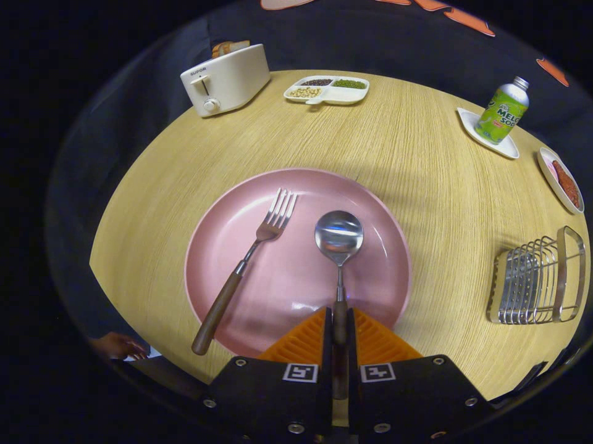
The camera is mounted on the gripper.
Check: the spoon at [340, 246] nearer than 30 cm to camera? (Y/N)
Y
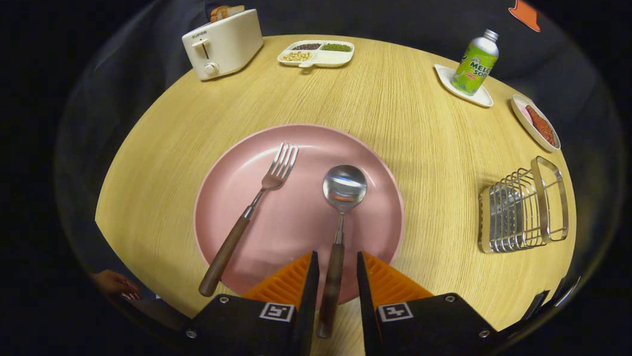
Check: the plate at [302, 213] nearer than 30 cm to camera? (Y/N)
Y
